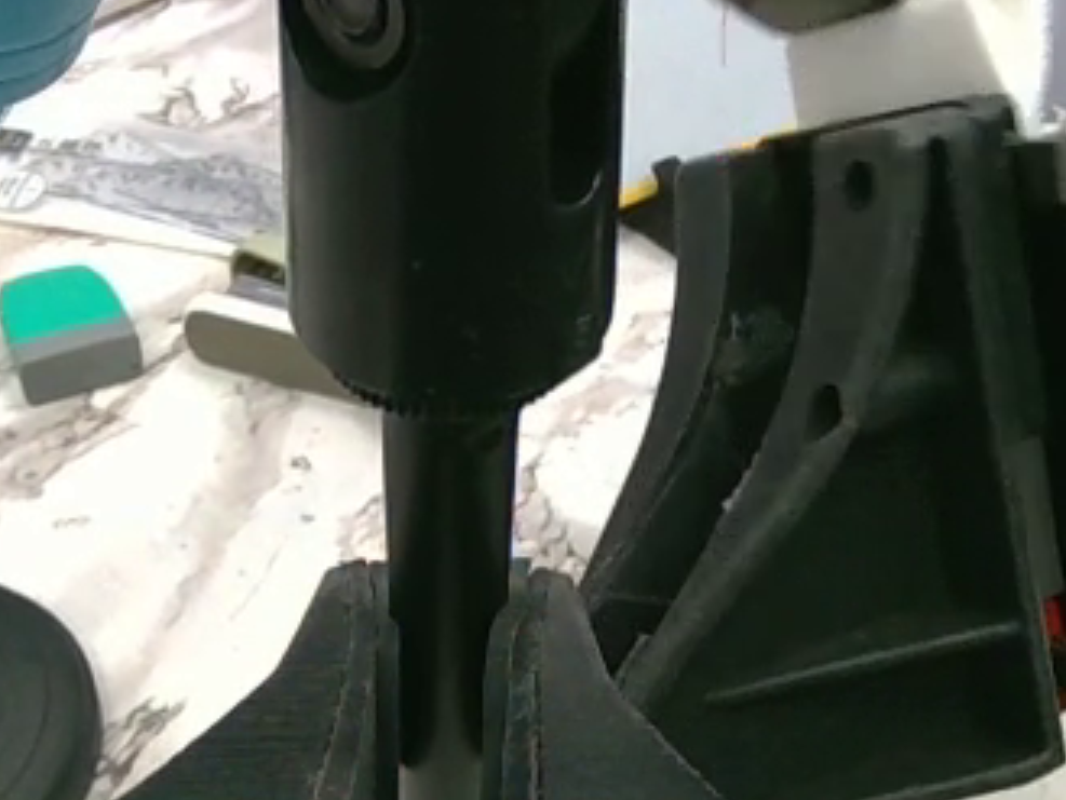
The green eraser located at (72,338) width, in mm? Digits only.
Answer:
41
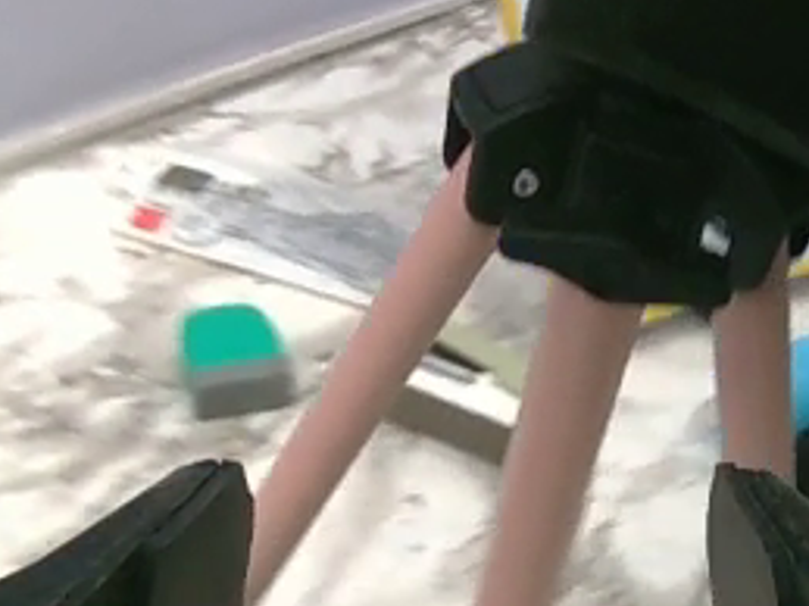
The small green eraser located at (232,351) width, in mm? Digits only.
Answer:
44
